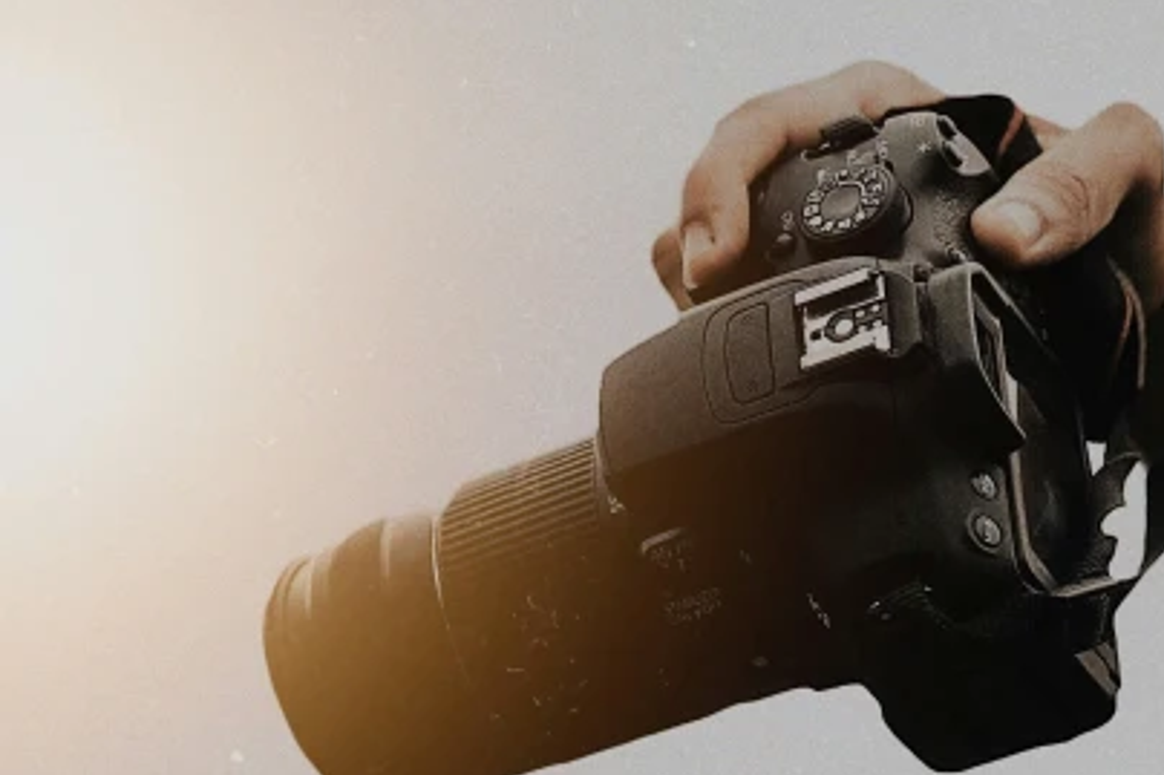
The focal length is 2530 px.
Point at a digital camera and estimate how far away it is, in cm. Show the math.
Location: (767, 502)
Opposite edges: (301, 736), (1139, 321)
Apparent size = √((1139 - 301)² + (736 - 321)²) = 935 px
Actual size ≈ 21.2 cm
Distance from the camera = focal length × actual size / apparent size = 2530 × 21.2 / 935 = 57.4 cm
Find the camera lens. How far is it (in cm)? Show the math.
Location: (456, 638)
Opposite edges: (298, 738), (620, 531)
Apparent size = √((620 - 298)² + (738 - 531)²) = 383 px
Actual size ≈ 9.1 cm
Distance from the camera = focal length × actual size / apparent size = 2530 × 9.1 / 383 = 60.1 cm
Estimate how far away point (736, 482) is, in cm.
55.8
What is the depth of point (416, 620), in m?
0.60
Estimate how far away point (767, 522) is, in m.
0.56
